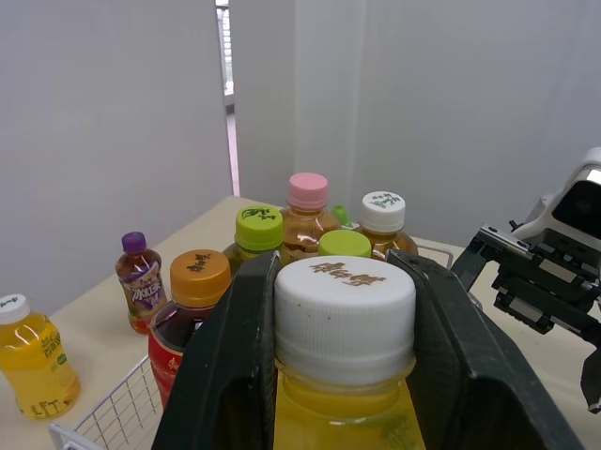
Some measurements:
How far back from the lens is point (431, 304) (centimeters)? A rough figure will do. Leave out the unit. 7
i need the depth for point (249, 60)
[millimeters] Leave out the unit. 907
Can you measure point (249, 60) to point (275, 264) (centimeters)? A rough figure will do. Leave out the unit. 93
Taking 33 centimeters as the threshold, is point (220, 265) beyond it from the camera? No.
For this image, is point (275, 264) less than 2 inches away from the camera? No.
